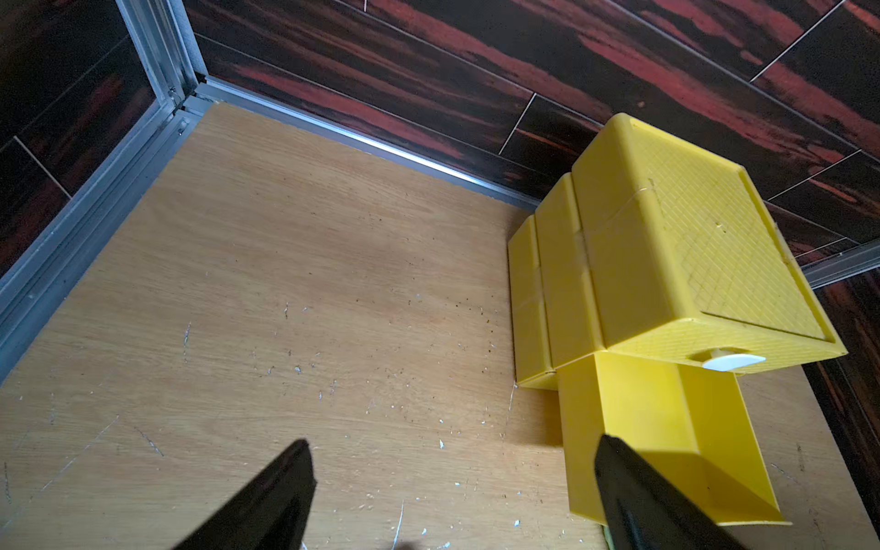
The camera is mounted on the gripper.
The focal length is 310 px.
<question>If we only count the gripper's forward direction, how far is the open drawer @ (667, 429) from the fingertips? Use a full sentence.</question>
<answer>Projected onto the approach axis, the distance from the fingertips to the open drawer @ (667, 429) comes to 171 millimeters.</answer>
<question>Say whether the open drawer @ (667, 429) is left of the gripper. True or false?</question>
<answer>False</answer>
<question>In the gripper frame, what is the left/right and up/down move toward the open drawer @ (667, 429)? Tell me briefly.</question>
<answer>The gripper should go 238 millimeters right and 204 millimeters down.</answer>
